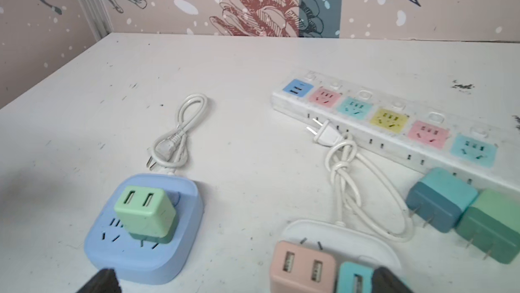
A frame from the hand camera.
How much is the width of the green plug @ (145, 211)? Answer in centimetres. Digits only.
5.2

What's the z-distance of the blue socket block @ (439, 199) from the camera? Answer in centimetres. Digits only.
25.8

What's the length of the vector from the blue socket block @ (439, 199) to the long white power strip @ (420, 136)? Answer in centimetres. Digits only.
7.6

